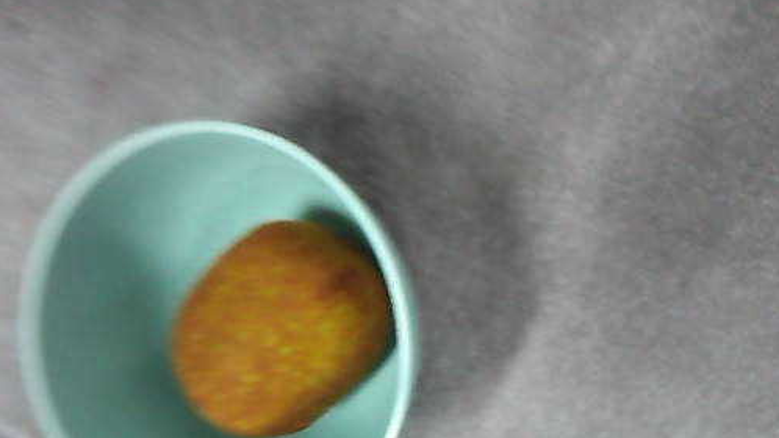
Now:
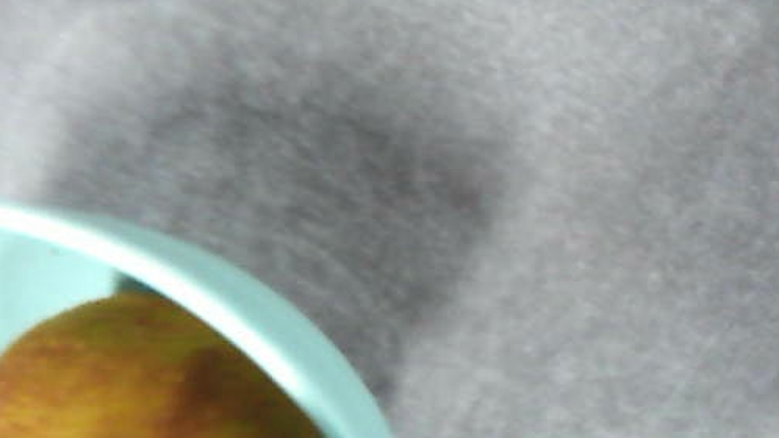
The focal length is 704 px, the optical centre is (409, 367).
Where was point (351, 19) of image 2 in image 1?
[394, 62]
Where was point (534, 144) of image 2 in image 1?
[492, 121]
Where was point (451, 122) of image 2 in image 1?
[447, 112]
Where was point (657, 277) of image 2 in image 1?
[566, 193]
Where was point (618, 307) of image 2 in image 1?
[546, 213]
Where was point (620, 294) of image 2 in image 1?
[546, 205]
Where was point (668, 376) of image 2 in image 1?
[578, 254]
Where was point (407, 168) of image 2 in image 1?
[424, 139]
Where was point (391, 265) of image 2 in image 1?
[415, 196]
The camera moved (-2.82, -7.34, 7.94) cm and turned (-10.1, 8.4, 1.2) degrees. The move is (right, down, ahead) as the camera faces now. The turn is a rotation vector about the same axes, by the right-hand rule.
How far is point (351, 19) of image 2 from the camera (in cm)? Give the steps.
Match in image 1: (394, 62)
Lens distortion: small
Without the rotation = (394, 62) rotated by (10.1, -8.4, -1.2) degrees = (274, -104)
Shift in y = -104 − 19 = -123 px
Pixels from centre = -104 − 367 = -471 px
Depth = (focal length × move down − pixels from centre × move ahead) / shift = (704 × (-7.34) − (-471) × 7.94) / (-123) = (-5167.36 − (-3739.74)) / (-123) = -1427.62 / (-123) = 11.6 cm
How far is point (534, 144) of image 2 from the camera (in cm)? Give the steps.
Match in image 1: (492, 121)
Lens distortion: small
Without the rotation = (492, 121) rotated by (10.1, -8.4, -1.2) degrees = (384, -28)
Shift in y = -28 − 144 = -172 px
Pixels from centre = -28 − 367 = -395 px
Depth = (focal length × move down − pixels from centre × move ahead) / shift = (704 × (-7.34) − (-395) × 7.94) / (-172) = (-5167.36 − (-3136.3)) / (-172) = -2031.06 / (-172) = 11.8 cm
